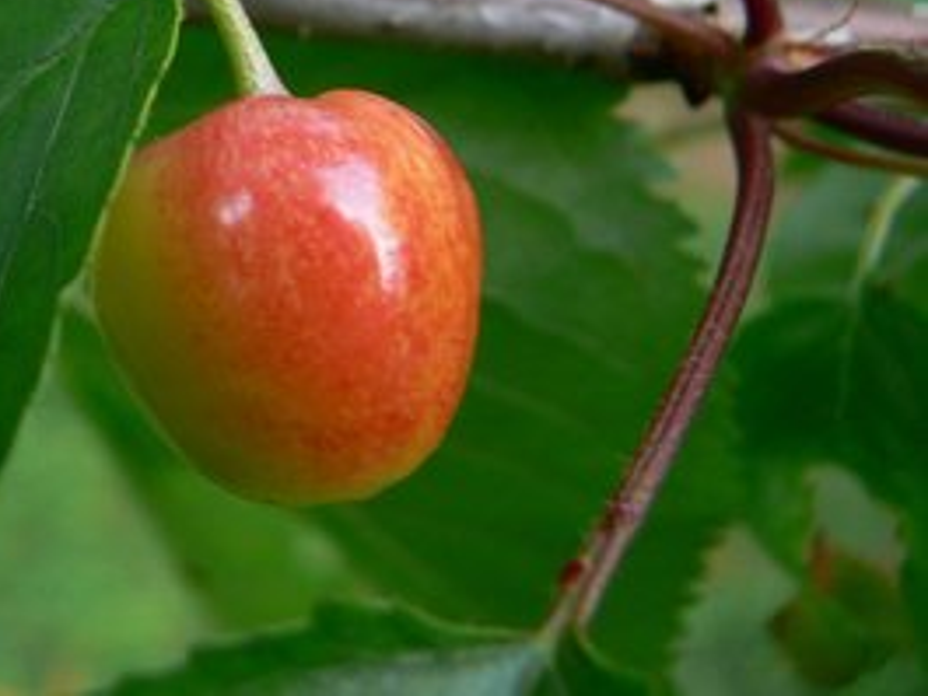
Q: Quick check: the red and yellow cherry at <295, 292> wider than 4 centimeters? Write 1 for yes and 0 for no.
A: 0
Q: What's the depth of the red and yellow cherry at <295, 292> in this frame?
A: 16.5 centimeters.
